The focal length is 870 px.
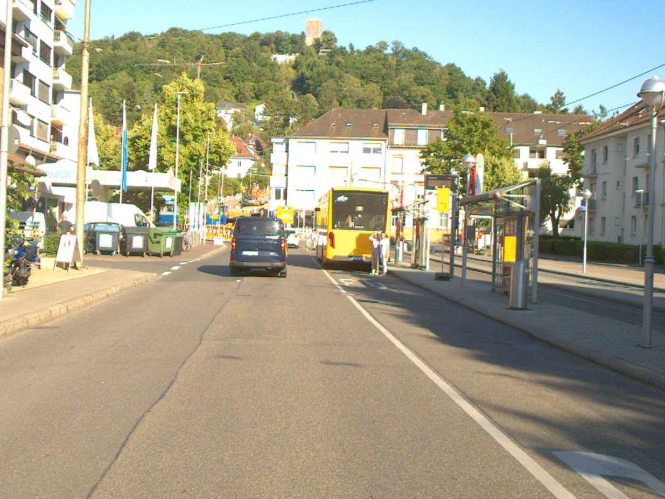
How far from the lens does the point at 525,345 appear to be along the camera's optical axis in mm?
13406

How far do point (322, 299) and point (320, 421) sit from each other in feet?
44.6

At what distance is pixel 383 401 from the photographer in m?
8.38

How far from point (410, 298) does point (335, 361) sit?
453 inches

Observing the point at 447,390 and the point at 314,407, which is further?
the point at 447,390

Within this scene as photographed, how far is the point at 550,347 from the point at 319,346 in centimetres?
383

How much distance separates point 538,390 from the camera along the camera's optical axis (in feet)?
30.5

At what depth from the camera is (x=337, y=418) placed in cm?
747

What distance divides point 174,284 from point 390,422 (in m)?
19.2

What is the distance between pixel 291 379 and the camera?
9491mm

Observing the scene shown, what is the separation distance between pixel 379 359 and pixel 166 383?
3215 mm

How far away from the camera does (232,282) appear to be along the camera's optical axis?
2689 centimetres

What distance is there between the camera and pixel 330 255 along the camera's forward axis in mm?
35126

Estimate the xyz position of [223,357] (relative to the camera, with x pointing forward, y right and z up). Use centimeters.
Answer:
(1094, -138, -129)

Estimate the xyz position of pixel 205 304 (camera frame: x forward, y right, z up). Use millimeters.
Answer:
(19076, -2784, -1153)

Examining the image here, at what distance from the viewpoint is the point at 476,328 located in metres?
15.8

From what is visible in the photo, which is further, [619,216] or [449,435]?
[619,216]

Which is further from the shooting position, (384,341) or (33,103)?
(33,103)

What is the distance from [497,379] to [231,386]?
3067 mm

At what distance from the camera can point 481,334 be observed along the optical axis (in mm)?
14843

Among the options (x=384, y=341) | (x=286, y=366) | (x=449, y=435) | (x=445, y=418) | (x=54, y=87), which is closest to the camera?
(x=449, y=435)

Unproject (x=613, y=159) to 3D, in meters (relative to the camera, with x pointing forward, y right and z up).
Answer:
(73.44, 23.42, 7.18)

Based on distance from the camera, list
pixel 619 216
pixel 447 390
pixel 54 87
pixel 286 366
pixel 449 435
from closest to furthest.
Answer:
1. pixel 449 435
2. pixel 447 390
3. pixel 286 366
4. pixel 54 87
5. pixel 619 216
